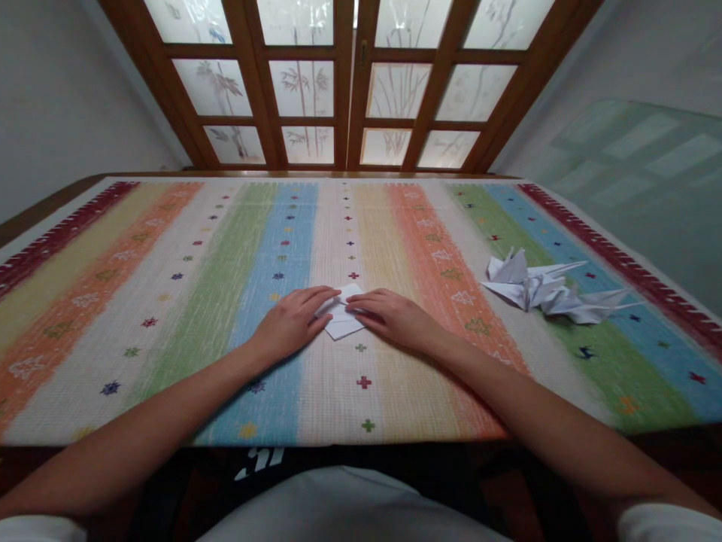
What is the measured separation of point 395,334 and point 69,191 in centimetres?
102.4

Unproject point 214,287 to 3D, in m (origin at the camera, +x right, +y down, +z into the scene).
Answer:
(-0.275, 0.041, 0.409)

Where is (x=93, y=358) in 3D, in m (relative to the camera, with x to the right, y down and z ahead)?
(-0.400, 0.175, 0.305)

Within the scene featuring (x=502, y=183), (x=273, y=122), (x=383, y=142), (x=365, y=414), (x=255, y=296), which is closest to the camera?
(x=365, y=414)

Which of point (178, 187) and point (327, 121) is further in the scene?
point (327, 121)

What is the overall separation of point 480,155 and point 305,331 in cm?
252.4

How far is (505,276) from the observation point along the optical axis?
1.549 ft

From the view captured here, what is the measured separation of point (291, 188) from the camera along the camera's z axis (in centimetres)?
69.2

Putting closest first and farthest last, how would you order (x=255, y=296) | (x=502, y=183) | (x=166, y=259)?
(x=255, y=296) → (x=166, y=259) → (x=502, y=183)

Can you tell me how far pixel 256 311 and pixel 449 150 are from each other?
2353 mm

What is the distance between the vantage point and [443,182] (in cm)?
78.5

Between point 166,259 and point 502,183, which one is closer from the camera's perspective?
point 166,259

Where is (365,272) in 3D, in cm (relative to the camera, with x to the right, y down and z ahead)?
(0.7, 0.3, 47.1)

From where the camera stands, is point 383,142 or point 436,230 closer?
point 436,230

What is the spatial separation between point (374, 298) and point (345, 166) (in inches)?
85.93

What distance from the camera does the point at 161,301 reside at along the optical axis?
1.244ft

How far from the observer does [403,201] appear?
2.227 feet

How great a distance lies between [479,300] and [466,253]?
14.9cm

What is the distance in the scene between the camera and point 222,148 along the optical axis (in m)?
1.820

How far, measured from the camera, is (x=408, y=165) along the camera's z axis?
2123 millimetres

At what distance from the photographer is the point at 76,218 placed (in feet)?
1.679

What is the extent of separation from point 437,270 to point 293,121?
2026 mm

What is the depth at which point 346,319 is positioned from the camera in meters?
0.387
